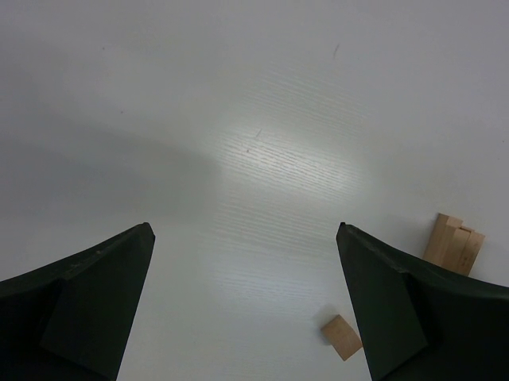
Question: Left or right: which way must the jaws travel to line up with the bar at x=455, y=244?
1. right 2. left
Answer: 1

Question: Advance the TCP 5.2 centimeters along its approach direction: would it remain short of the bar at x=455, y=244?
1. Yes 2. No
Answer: 1

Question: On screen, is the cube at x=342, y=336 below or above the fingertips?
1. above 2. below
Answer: 2

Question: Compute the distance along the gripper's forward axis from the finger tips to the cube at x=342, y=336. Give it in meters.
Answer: 0.016 meters

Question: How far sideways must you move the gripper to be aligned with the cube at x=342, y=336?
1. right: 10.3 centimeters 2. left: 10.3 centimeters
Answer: 1

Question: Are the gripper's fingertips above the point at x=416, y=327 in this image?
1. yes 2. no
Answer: 1

